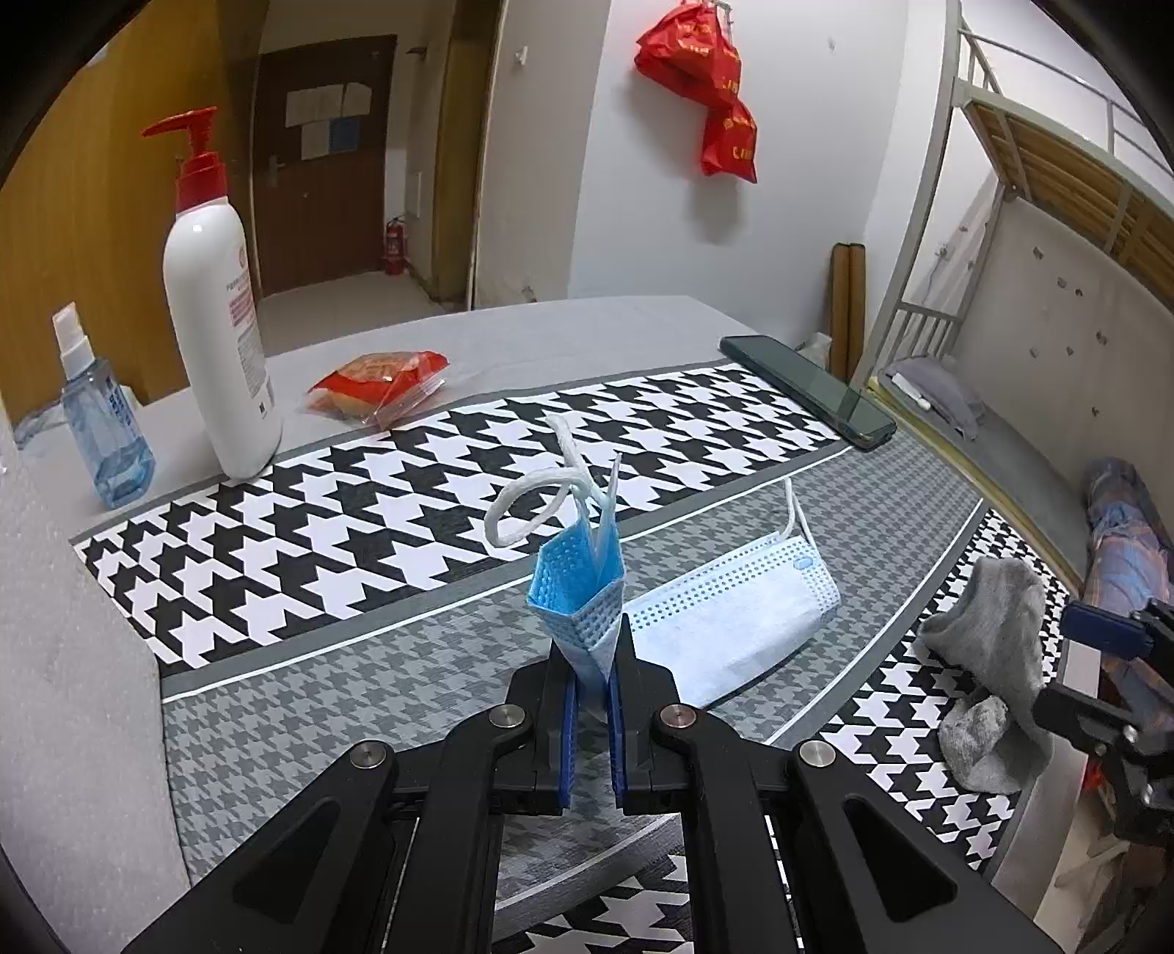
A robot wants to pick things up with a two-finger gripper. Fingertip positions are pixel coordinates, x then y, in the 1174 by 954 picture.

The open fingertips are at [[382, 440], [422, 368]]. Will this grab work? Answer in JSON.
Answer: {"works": true}

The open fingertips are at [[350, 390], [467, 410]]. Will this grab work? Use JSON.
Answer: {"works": false, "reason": "finger_hits_object"}

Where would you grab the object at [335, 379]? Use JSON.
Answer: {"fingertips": [[347, 426], [464, 378]]}

